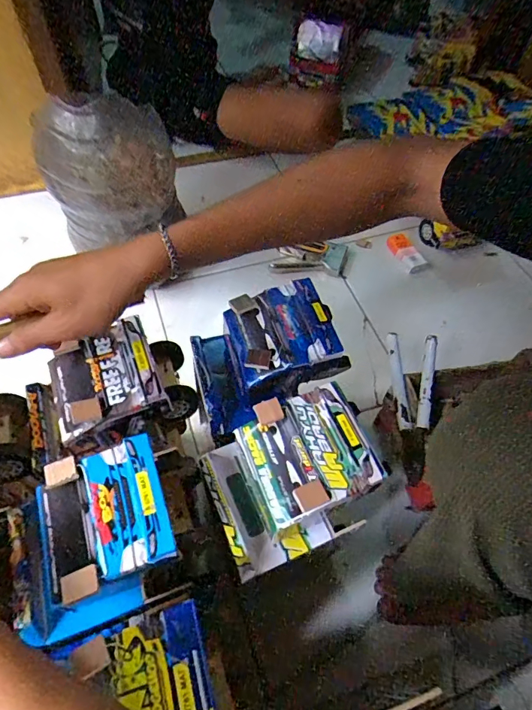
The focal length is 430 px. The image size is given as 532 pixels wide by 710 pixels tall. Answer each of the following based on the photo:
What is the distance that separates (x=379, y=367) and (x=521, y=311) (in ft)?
1.072

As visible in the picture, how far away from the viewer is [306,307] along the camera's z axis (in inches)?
17.93

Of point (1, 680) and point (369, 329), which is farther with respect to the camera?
point (369, 329)

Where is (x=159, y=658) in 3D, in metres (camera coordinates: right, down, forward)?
(-0.072, 0.204, 0.290)

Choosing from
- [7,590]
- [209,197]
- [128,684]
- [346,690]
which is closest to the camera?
[128,684]

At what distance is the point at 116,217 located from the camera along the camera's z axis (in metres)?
0.694

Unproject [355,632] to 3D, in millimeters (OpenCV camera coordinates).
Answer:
(120, 375, 581)

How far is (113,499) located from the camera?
1.126 feet

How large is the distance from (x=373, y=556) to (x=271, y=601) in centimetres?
16.1

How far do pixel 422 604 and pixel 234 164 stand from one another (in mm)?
1048

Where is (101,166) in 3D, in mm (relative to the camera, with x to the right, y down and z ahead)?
(-237, -272, 621)

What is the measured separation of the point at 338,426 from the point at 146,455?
16.7 centimetres

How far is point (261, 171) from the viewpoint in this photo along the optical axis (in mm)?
1146

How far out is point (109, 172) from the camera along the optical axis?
0.628 metres

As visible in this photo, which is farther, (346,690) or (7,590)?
(346,690)

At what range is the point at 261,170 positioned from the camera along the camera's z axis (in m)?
1.146

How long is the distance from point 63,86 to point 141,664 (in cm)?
102.7

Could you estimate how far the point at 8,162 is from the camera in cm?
96.8

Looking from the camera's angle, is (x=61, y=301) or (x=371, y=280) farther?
(x=371, y=280)

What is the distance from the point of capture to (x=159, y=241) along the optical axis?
32.3cm

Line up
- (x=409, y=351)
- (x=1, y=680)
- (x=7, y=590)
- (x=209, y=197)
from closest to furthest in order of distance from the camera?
(x=1, y=680) < (x=7, y=590) < (x=409, y=351) < (x=209, y=197)

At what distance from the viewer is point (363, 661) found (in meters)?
0.566

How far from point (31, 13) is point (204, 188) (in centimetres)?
44.0
